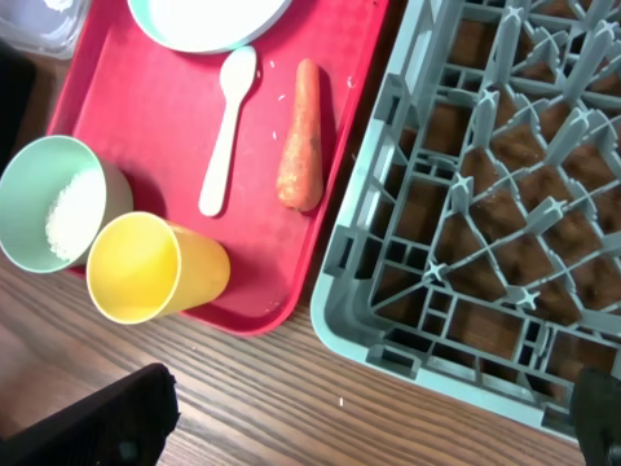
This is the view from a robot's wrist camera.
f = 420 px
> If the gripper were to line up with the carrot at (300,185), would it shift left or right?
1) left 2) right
1
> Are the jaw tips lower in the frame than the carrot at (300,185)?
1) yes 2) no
1
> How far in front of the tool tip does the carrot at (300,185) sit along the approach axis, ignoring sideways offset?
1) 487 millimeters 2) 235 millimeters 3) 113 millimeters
2
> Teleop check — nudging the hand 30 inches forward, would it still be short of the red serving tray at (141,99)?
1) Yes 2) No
2
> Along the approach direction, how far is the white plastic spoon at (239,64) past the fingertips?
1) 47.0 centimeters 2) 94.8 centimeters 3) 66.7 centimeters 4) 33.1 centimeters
4
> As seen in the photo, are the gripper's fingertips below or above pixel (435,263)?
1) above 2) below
2
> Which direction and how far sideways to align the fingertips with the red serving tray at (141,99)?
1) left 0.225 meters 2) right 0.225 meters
1
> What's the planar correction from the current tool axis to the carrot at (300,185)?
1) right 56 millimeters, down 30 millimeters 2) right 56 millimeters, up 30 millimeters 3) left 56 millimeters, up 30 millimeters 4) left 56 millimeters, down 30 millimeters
4
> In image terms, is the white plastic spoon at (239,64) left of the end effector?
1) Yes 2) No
1
